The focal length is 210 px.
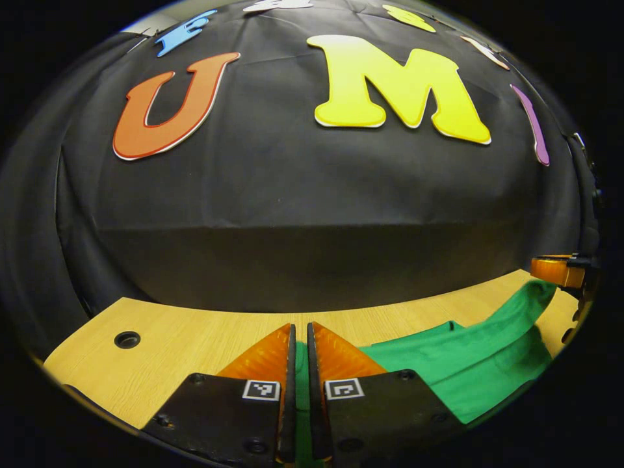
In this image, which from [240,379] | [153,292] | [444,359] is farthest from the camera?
[153,292]

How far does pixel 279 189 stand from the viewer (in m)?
0.264

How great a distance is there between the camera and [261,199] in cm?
26.5

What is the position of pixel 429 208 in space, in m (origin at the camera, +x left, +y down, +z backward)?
(-0.173, -0.044, -0.270)

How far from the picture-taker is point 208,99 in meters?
0.240

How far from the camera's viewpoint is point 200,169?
25.6 centimetres

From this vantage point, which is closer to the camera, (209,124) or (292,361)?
(292,361)

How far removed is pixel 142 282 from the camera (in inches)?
11.47

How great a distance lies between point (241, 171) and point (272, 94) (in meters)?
0.151

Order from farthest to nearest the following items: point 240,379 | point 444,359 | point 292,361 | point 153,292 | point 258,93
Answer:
point 153,292, point 258,93, point 444,359, point 292,361, point 240,379

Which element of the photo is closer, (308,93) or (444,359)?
(444,359)

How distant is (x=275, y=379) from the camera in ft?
0.229

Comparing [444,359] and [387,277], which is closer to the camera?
[444,359]

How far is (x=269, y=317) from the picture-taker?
11.57 inches

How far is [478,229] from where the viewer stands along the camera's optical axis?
285 millimetres

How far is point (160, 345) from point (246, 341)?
0.130 m

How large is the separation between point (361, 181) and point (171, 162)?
0.286 m

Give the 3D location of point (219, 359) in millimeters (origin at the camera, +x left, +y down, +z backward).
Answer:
(111, 172, -190)

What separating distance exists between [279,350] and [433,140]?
0.354m

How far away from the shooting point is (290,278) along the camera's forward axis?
29.3 centimetres

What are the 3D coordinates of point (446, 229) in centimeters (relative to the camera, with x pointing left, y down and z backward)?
(-21.5, -0.9, -28.1)

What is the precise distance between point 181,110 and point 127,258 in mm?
322

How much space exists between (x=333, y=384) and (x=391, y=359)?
0.178m
